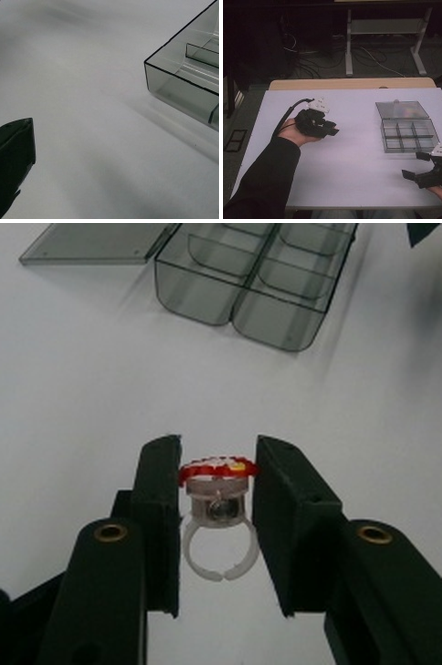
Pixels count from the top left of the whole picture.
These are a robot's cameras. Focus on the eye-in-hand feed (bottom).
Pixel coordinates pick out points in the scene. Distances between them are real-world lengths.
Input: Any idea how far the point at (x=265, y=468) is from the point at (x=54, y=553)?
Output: about 17.0 cm
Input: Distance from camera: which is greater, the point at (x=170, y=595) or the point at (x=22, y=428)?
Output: the point at (x=22, y=428)
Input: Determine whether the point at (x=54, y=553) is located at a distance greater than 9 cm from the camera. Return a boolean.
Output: true
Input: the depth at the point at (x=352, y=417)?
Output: about 28.6 cm
